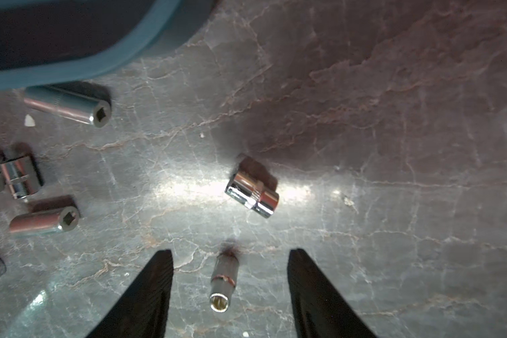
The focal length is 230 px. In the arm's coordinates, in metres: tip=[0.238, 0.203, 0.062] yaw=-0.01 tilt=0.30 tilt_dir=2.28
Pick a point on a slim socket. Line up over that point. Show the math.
Slim socket: at (224, 283)
Going straight down, the gripper lands at: (243, 199)
Offset right in the image ≈ -0.008 m
Offset up in the image ≈ -0.043 m
Image right, in the arm's axes = (cos(yaw), sin(yaw)) = (cos(-0.01), sin(-0.01)) = (1.000, -0.010)
Image up, in the arm's axes = (-sin(yaw), cos(yaw)) = (0.010, 1.000)
Move = offset right · image right + offset up · image up = -0.008 · (1.000, -0.010) + (-0.043) · (0.010, 1.000) = (-0.008, -0.043) m
New position = tip + move = (0.238, 0.203) + (-0.008, -0.043) = (0.230, 0.160) m
Distance to move = √((-0.008)² + (-0.043)²) = 0.044 m
Lined up before the move (within 0.02 m)? 0.044 ≥ 0.02, so no
